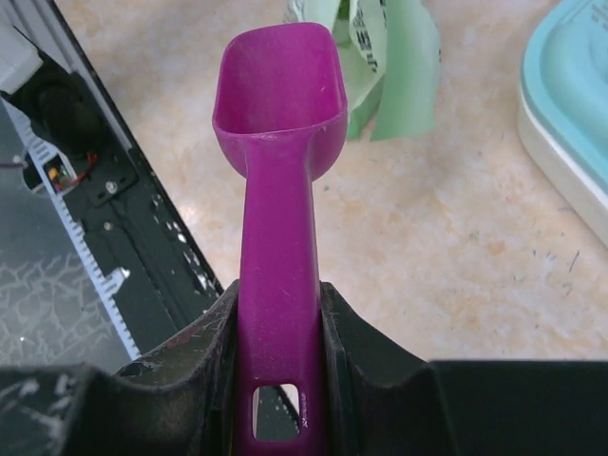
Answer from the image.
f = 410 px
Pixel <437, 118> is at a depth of 19 inches.
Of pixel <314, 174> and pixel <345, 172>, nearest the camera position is pixel <314, 174>.
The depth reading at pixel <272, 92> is 8 inches.
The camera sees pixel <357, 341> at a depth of 3 inches.
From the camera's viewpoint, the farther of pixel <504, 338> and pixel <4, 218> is pixel <4, 218>.
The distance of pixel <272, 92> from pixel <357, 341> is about 6 inches.
